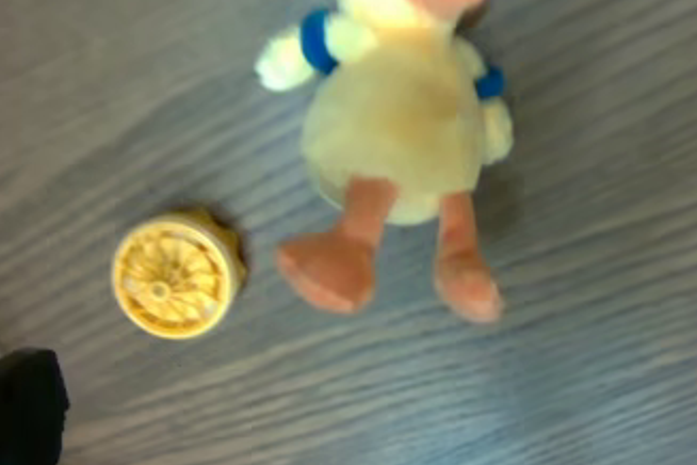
Which horizontal direction does the yellow ribbed round toy take toward the yellow plush duck in this image, right or left? right
For reaching the yellow plush duck, does the yellow ribbed round toy go up or down in the picture? up
In the robot's view, is the yellow ribbed round toy wider than 4.4 in? Yes or no? No.
